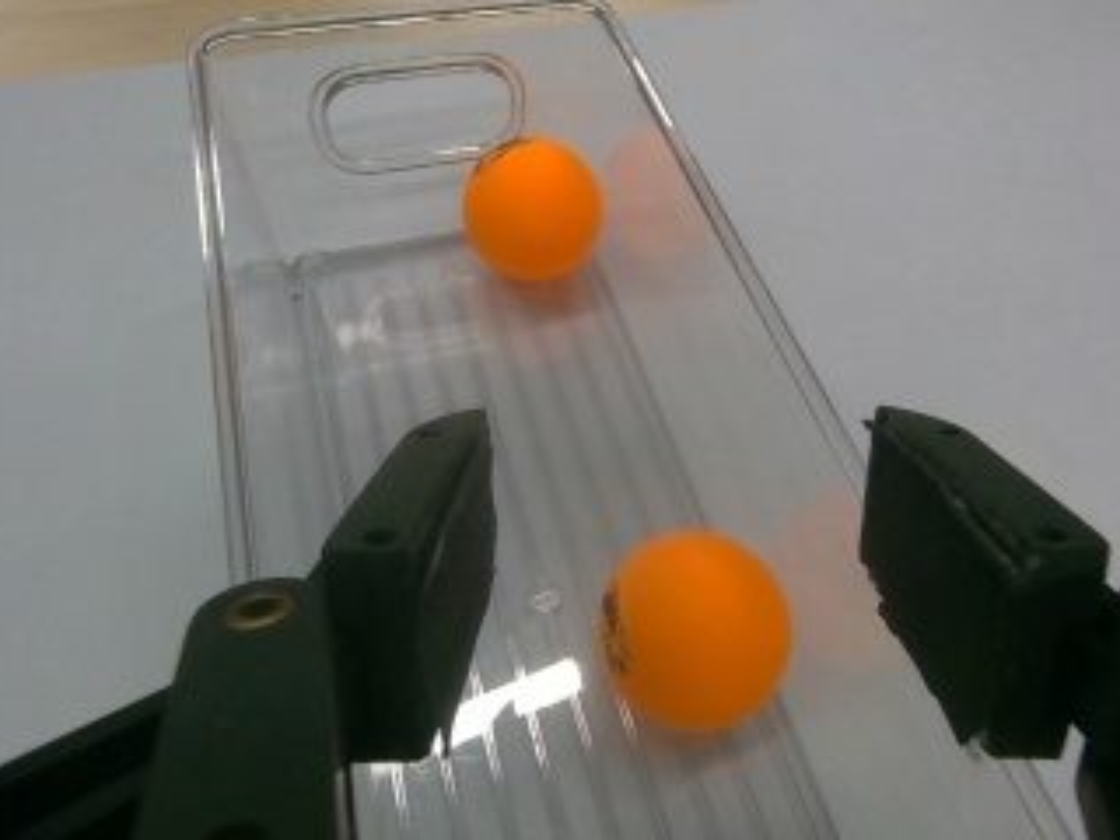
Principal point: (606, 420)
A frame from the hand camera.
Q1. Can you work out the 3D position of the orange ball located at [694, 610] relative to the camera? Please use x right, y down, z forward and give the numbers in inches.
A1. 0.7, 1.4, 5.8

